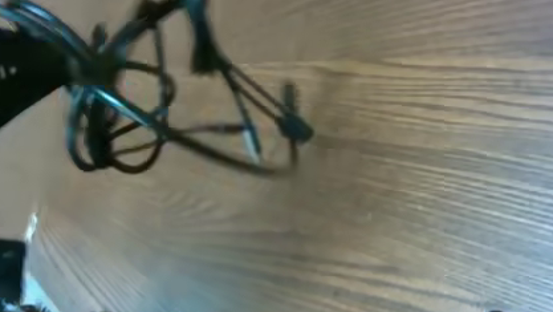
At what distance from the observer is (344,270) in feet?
1.132

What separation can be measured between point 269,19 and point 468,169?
29.5cm

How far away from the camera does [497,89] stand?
0.298 m

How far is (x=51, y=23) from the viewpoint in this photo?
19.5cm

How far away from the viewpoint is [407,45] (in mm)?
358

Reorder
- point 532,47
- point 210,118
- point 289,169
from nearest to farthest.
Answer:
point 532,47
point 289,169
point 210,118

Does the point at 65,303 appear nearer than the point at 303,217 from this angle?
No

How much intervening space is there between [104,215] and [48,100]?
38.0 cm

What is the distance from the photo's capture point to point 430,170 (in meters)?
0.317

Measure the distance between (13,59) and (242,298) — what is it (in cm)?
30.1

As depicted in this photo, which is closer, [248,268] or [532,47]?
[532,47]

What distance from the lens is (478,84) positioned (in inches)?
12.14

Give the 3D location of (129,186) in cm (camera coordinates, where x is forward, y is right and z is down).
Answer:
(63.4, -21.8, 4.6)

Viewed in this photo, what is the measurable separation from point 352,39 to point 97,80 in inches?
10.52

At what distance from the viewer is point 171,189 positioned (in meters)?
0.553

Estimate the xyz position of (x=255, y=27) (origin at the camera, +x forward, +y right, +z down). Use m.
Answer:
(0.512, -0.025, -0.151)

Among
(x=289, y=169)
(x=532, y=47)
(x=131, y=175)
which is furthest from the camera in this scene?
(x=131, y=175)

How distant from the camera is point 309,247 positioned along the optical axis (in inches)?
14.74

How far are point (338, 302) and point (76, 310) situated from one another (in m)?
0.497

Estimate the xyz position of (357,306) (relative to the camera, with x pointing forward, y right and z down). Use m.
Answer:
(0.328, 0.062, 0.116)

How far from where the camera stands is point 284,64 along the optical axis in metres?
0.459

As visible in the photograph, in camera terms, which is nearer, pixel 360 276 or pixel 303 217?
pixel 360 276

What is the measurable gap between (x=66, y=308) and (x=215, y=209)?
1.272ft
